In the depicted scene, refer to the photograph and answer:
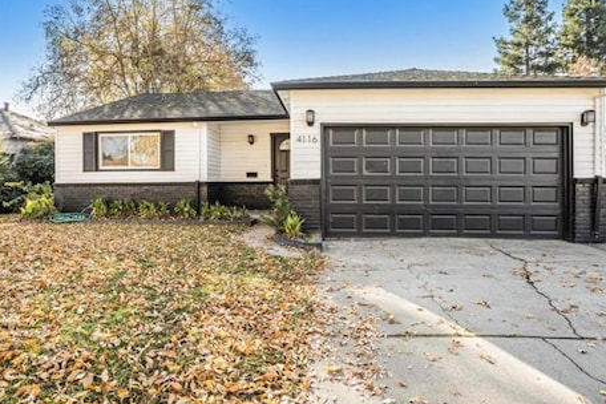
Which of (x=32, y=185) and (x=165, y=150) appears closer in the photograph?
(x=165, y=150)

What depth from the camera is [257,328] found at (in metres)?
3.67

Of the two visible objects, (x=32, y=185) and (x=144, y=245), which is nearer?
(x=144, y=245)

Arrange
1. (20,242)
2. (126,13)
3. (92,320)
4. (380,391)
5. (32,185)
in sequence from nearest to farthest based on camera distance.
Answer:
(380,391), (92,320), (20,242), (32,185), (126,13)

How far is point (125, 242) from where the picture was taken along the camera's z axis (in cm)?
752

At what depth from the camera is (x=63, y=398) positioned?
2474 mm

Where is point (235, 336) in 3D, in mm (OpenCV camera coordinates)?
(-587, 1160, 3464)

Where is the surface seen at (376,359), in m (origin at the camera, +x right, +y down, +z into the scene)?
(0.57, 1.23, 3.20)

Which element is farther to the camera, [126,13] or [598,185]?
[126,13]

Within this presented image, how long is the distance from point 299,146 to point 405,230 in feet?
9.15

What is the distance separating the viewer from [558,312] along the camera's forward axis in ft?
13.7

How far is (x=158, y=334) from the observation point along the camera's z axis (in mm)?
3470

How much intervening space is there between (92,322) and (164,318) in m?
0.63

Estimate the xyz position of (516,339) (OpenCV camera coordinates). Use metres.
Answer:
(1.83, 1.18, 3.56)

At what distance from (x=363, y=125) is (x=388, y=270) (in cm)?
351

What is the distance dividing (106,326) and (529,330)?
3834 mm

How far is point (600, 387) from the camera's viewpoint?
2.81 m

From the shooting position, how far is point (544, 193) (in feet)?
27.0

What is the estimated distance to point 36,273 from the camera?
5.16m

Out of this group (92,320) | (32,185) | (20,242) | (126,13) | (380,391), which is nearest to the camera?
(380,391)

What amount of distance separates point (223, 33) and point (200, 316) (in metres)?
18.5

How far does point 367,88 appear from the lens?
26.2ft

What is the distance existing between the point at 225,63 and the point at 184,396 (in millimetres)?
19127
